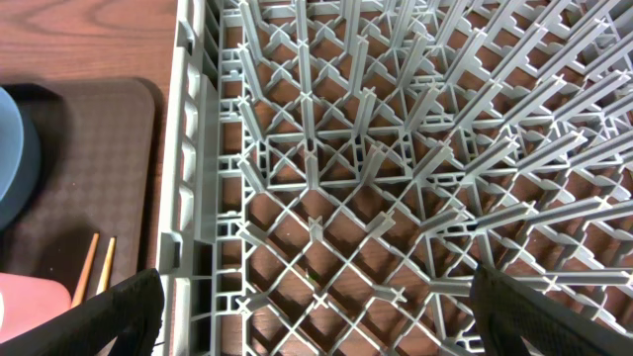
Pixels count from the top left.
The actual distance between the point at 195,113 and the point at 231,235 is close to 11.9 cm.
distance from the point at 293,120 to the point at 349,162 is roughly 7.5 cm
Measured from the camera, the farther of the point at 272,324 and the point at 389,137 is the point at 389,137.
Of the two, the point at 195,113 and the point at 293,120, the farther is the point at 293,120.
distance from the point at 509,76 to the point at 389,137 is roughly 16.4 cm
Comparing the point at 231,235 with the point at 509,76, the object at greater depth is the point at 509,76.
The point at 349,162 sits 33.2 cm from the camera.
